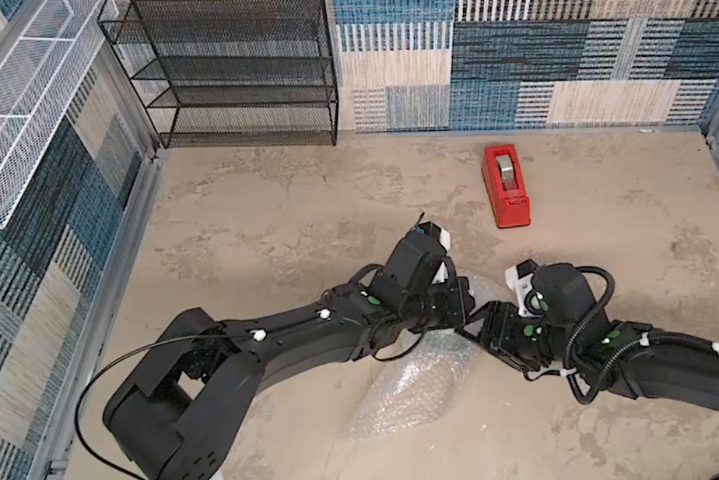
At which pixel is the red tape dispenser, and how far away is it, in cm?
(500, 166), 108.0 cm
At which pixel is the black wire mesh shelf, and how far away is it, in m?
(223, 58), 1.121 m
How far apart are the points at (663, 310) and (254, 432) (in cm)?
67.5
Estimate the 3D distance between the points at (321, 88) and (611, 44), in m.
0.561
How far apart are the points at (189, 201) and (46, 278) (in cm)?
28.2
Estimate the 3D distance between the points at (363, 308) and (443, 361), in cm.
24.7
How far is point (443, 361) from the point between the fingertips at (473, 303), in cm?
9.9
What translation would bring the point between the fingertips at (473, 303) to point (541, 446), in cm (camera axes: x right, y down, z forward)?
9.3, 19.4, -4.9
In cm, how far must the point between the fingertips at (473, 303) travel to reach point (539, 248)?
22.2
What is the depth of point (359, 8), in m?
1.043
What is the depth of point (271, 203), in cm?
113.8
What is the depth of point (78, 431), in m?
0.459
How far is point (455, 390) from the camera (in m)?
0.861
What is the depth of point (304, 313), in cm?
59.6
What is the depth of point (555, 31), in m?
1.090
